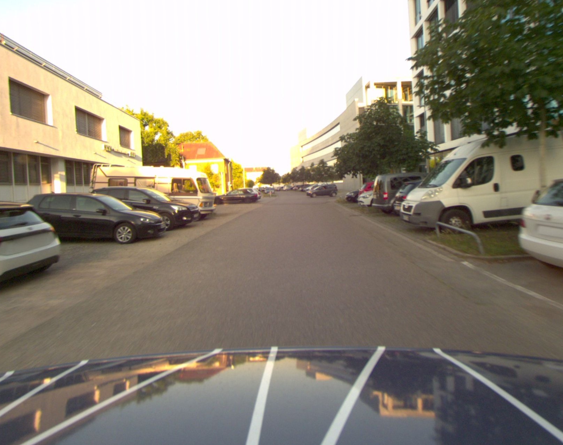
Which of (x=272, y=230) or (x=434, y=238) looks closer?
(x=434, y=238)

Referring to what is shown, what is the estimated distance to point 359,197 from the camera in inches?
755

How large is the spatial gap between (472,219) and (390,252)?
2.35 m

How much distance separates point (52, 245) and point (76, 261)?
2.00 meters

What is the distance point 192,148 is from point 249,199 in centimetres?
2429

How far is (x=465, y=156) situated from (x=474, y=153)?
1.13 feet

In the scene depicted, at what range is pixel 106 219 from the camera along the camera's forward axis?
9.09 meters

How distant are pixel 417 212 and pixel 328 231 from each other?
11.4 feet

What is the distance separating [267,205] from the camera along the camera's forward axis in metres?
25.9

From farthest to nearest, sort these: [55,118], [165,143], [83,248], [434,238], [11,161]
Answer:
1. [165,143]
2. [55,118]
3. [11,161]
4. [83,248]
5. [434,238]

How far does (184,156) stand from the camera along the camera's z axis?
45.3 meters

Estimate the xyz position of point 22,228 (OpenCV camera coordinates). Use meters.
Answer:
(-4.65, 0.09, 5.62)

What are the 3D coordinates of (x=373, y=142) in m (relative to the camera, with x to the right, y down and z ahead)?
(4.52, -3.98, 15.33)

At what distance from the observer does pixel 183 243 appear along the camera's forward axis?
9.87m

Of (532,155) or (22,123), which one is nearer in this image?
(532,155)

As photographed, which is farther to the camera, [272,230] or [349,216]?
[349,216]

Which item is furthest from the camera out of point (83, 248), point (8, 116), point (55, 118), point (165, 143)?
point (165, 143)

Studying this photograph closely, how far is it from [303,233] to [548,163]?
272 inches

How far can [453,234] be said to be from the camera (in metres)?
8.20

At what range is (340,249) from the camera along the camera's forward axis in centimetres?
824

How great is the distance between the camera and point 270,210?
20.5 meters

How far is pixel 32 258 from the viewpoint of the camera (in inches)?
215

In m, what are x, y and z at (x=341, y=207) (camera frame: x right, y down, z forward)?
(4.13, -1.09, 21.94)
